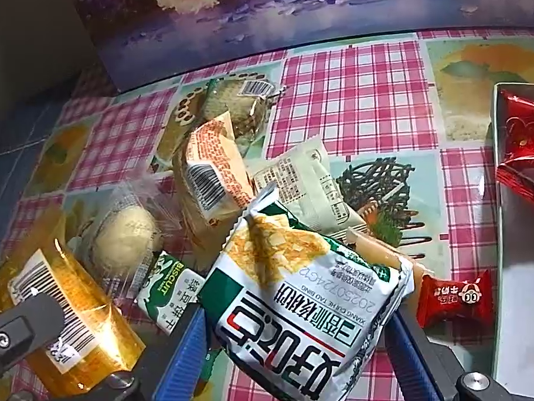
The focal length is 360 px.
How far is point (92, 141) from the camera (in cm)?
37.8
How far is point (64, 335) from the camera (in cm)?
12.1
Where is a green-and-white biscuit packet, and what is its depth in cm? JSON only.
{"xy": [305, 299], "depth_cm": 11.0}
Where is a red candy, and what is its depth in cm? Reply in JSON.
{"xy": [454, 293], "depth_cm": 16.6}
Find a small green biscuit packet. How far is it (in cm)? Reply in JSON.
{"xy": [167, 285], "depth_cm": 21.3}
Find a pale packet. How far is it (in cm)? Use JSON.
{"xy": [310, 188], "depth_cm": 21.9}
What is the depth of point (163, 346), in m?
0.090
